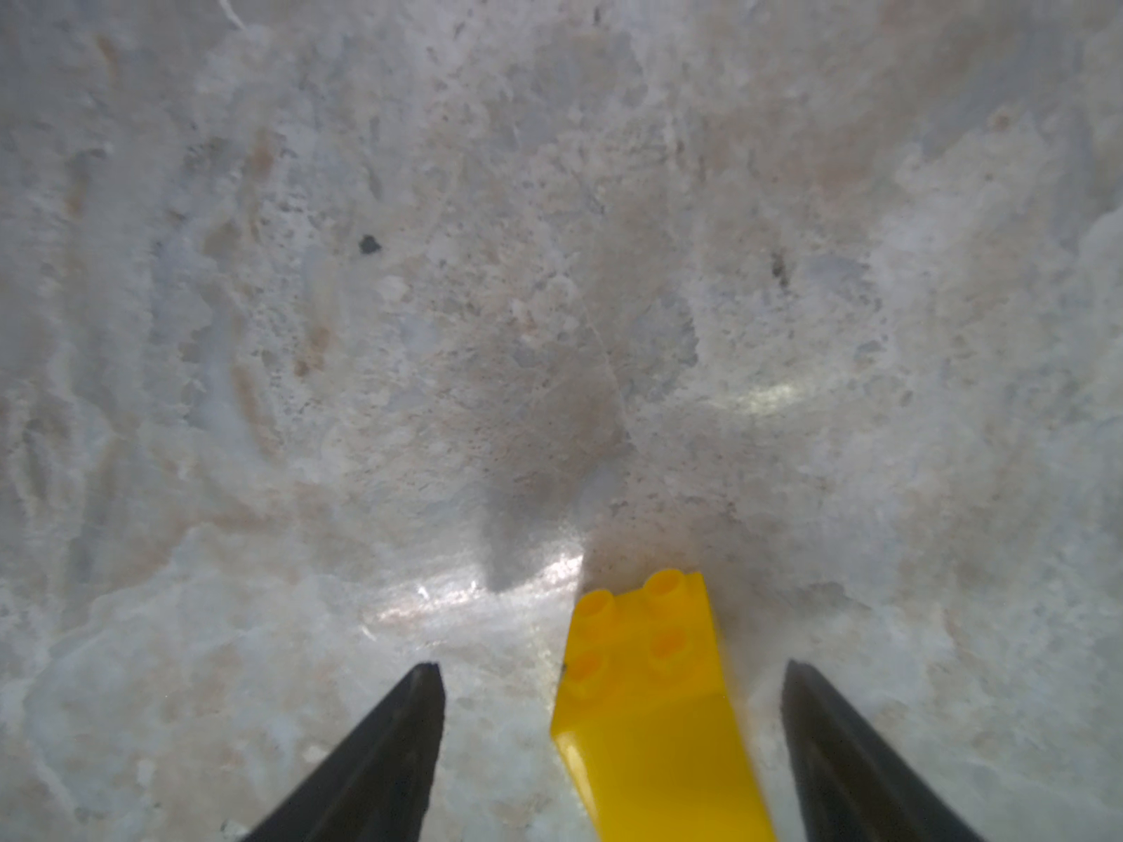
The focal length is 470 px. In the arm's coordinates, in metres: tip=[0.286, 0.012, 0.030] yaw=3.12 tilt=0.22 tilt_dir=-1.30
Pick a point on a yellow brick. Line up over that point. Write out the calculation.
Yellow brick: at (652, 700)
Where the gripper would land: (607, 690)
Error right in the image ≈ 0.009 m
Error up in the image ≈ 0.010 m, after correcting for the viewing angle (in raw pixels, the point is below the landing spot)
Image right, in the arm's axes = (cos(yaw), sin(yaw)) = (cos(3.12), sin(3.12)) = (-1.000, 0.022)
Image up, in the arm's axes = (-sin(yaw), cos(yaw)) = (-0.022, -1.000)
Move = error right × image right + error up × image up = 0.009 × (-1.000, 0.022) + 0.010 × (-0.022, -1.000) = (-0.009, -0.010) m
New position = tip + move = (0.286, 0.012) + (-0.009, -0.010) = (0.277, 0.002) m
Distance to move = √((-0.009)² + (-0.010)²) = 0.013 m
Lined up before moving (within 0.02 m)? 0.013 < 0.02, so yes
